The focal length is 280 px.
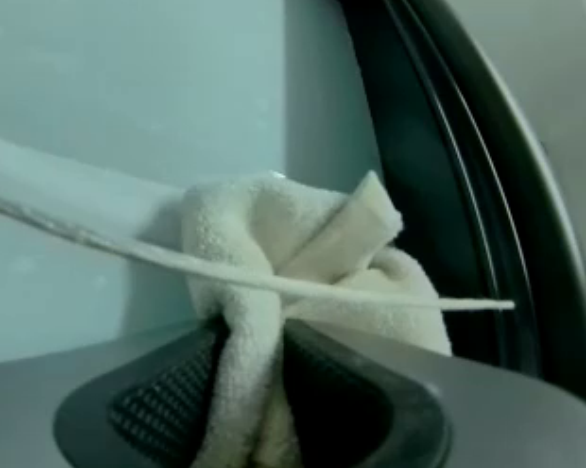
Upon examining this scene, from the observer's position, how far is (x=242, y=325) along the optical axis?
4.15 inches

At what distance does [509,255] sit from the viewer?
0.14 m

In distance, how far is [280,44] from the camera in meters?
0.21

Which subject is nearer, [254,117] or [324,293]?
[324,293]

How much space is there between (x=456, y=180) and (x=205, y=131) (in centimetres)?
16.1

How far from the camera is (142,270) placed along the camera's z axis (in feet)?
0.36

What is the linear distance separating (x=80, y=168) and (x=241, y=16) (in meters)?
0.19

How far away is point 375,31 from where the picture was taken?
268mm

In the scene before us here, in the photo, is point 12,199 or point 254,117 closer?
point 12,199

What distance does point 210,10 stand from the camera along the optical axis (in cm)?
17.6

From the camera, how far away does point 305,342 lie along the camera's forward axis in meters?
0.10

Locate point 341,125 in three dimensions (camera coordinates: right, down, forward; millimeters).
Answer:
(42, -90, 227)

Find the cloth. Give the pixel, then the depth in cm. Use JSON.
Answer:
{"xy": [252, 351], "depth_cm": 10.4}

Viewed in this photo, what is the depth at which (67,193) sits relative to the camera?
0.315 ft

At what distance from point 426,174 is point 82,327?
0.22 m

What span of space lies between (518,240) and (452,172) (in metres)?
0.06

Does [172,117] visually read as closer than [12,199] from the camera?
No

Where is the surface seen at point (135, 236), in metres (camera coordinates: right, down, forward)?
(-0.066, 0.003, 0.111)
